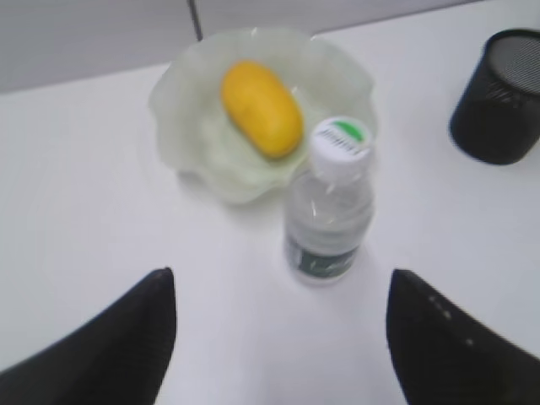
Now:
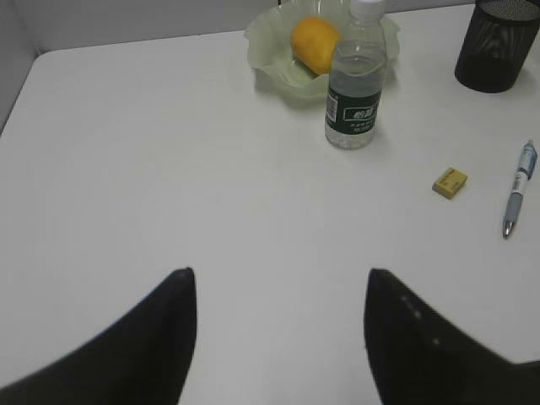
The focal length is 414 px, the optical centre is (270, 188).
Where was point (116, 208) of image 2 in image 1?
out of view
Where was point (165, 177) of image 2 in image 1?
hidden
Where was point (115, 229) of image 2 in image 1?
out of view
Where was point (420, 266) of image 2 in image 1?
out of view
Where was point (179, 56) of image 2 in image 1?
[62, 120]
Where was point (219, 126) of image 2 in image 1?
[131, 256]
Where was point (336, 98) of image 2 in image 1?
[299, 249]
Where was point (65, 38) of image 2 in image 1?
out of view
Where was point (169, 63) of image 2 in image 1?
[48, 136]
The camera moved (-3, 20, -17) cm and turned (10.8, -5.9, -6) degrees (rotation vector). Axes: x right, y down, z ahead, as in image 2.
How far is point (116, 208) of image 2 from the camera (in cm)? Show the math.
Same point in image 1: out of view, so can't triangulate
Depth ≈ 45.5 cm
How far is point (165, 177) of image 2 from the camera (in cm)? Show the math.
Same point in image 1: hidden, so can't triangulate
Depth ≈ 48.2 cm
